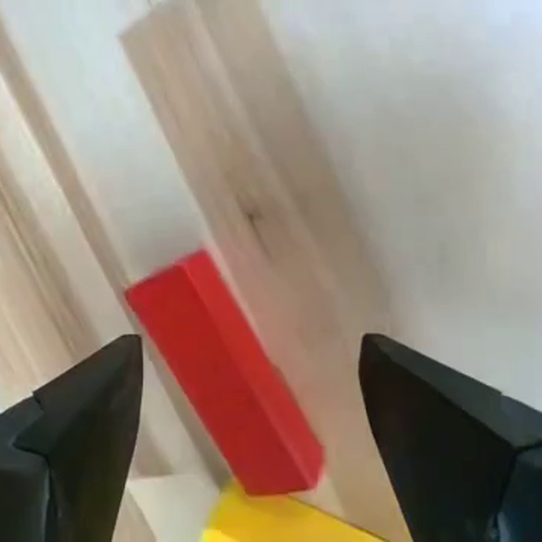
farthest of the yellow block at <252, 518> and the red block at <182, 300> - The yellow block.
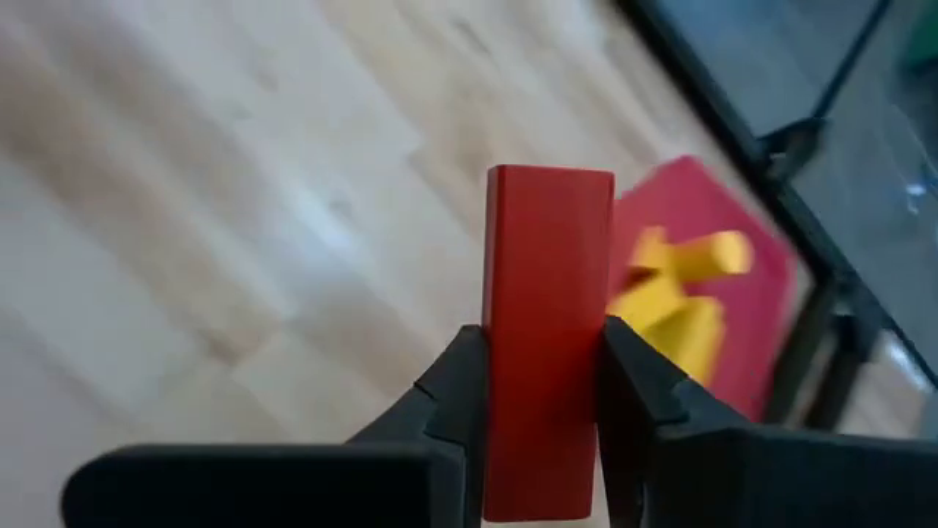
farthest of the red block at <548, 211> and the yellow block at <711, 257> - The yellow block.
